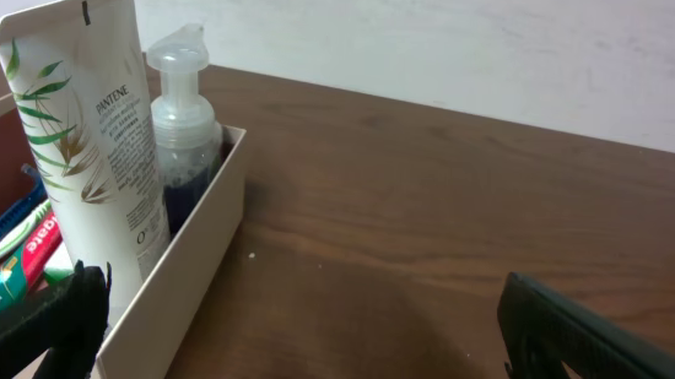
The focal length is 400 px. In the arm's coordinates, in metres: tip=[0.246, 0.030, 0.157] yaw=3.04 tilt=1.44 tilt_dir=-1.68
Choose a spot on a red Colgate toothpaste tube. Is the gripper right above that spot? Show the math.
Red Colgate toothpaste tube: pixel (4, 291)
Where the gripper would land: below the image
Gap right in the image ≈ -0.183 m
Gap up in the image ≈ 0.106 m
Image right, in the arm's axes = (cos(yaw), sin(yaw)) = (cos(3.04), sin(3.04)) = (-0.995, 0.101)
Image up, in the arm's axes = (-sin(yaw), cos(yaw)) = (-0.101, -0.995)
Move = gap right · image right + gap up · image up = -0.183 · (-0.995, 0.101) + 0.106 · (-0.101, -0.995) = (0.171, -0.124) m
New position = tip + move = (0.246, 0.030) + (0.171, -0.124) = (0.417, -0.094) m
Length of the move = √(0.171² + (-0.124)²) = 0.211 m
Lined up (within 0.02 m)? 0.211 ≥ 0.02, so no
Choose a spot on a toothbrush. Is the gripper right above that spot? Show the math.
Toothbrush: pixel (12, 239)
Where the gripper would land: below the image
Gap right in the image ≈ -0.203 m
Gap up in the image ≈ 0.150 m
Image right, in the arm's axes = (cos(yaw), sin(yaw)) = (cos(3.04), sin(3.04)) = (-0.995, 0.101)
Image up, in the arm's axes = (-sin(yaw), cos(yaw)) = (-0.101, -0.995)
Move = gap right · image right + gap up · image up = -0.203 · (-0.995, 0.101) + 0.150 · (-0.101, -0.995) = (0.187, -0.170) m
New position = tip + move = (0.246, 0.030) + (0.187, -0.170) = (0.433, -0.140) m
Length of the move = √(0.187² + (-0.170)²) = 0.253 m
Lined up (within 0.02 m)? 0.253 ≥ 0.02, so no
